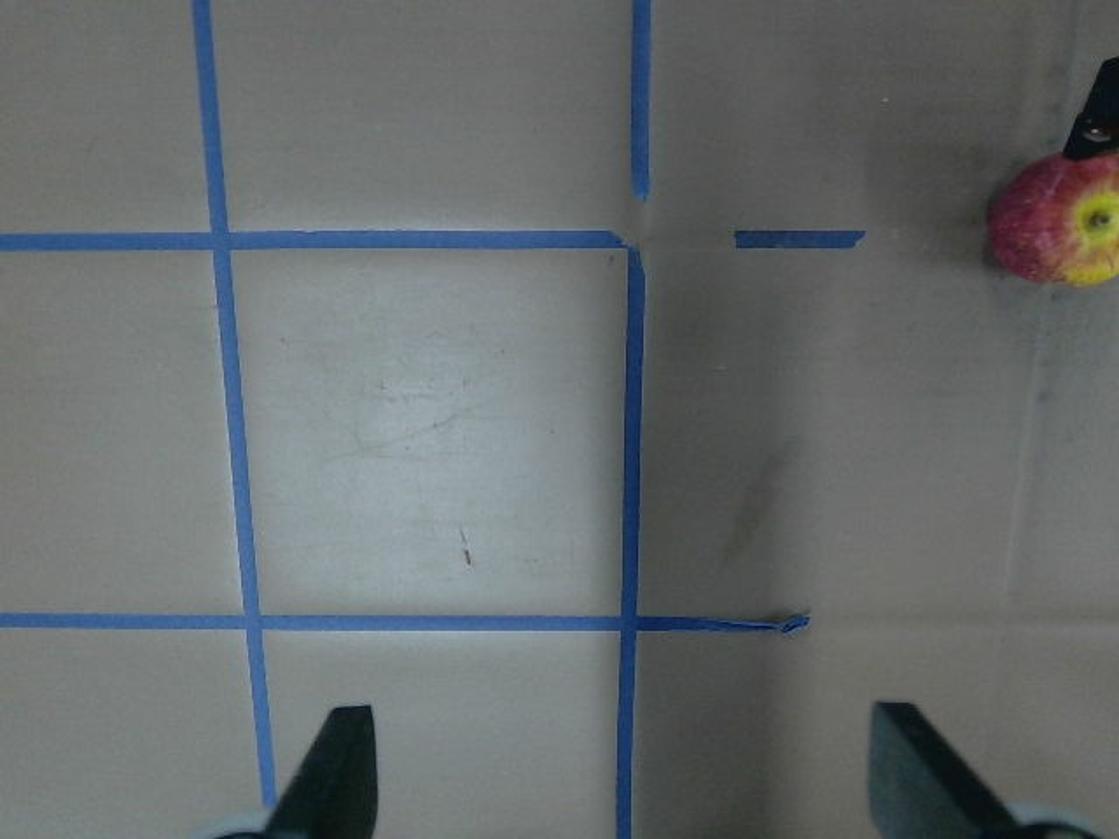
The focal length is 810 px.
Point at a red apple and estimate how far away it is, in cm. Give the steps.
Location: (1055, 219)
Edges: (1053, 156), (1053, 282)
Size in pixels = 282 - 156 = 126 px
Real size ≈ 6.4 cm
Distance = focal length · real size / size in pixels = 810 · 6.4 / 126 = 41.1 cm
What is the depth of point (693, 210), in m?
0.458
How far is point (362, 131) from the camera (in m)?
0.449
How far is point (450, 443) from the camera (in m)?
0.489
